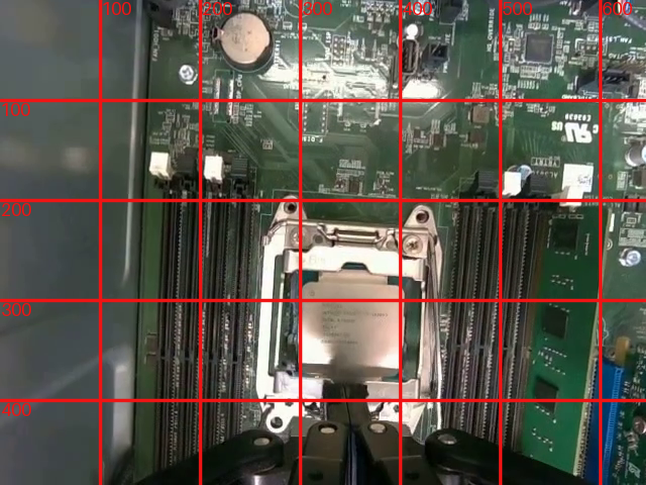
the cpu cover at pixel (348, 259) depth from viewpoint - 6.5 inches.
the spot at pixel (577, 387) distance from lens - 5.7 inches.
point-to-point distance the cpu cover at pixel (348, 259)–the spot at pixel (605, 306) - 4.6 inches.
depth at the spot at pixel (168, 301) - 6.7 inches.
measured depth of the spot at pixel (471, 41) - 6.6 inches.
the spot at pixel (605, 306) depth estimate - 6.9 inches.
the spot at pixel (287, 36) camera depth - 6.5 inches.
